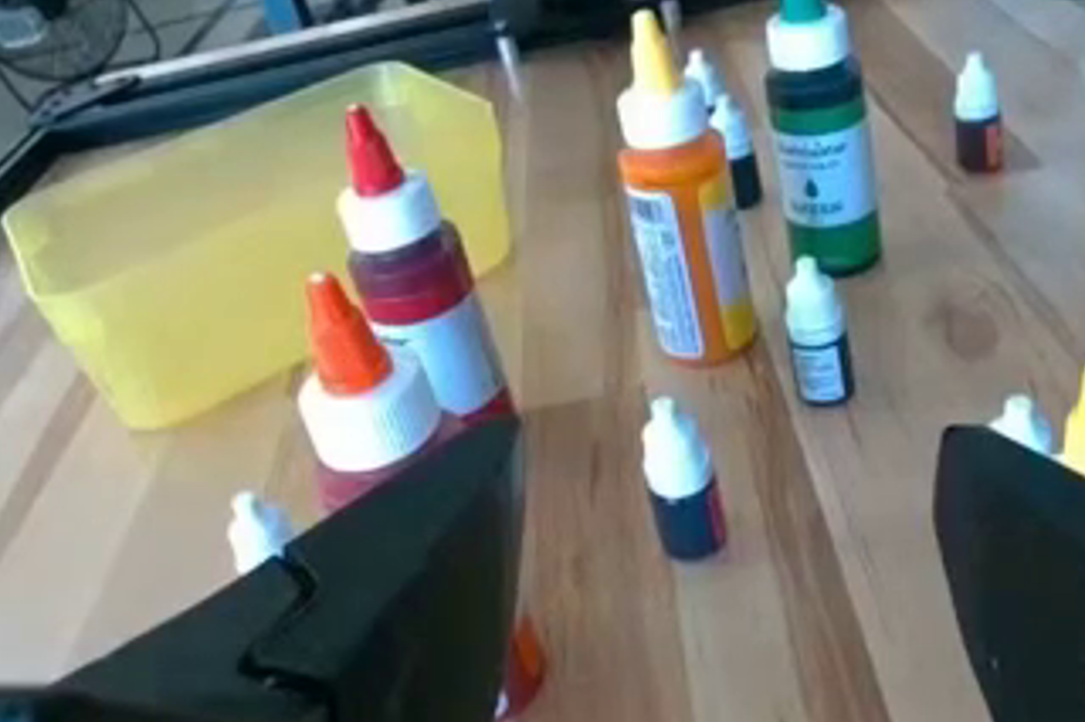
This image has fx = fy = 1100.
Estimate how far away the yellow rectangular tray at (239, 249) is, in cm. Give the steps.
Physical size ~ 18.5 cm
Opposite edges: (52, 331), (501, 139)
Size in the image = sqrt((501 - 52)**2 + (331 - 139)**2) = 488 px
Distance from the camera = focal length * physical size / size in the image = 1100 * 18.5 / 488 = 41.7 cm
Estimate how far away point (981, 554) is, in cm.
9.6
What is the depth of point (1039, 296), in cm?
38.1
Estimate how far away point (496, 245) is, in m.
0.479
